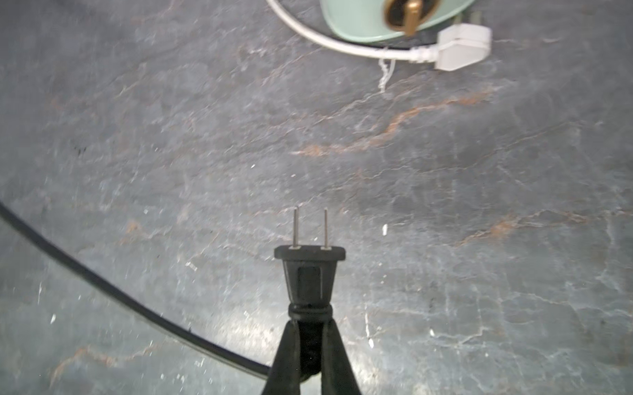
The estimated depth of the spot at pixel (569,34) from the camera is 183mm.
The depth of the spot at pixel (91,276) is 286mm.
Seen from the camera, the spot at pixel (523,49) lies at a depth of 190mm.
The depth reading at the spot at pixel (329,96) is 228mm.
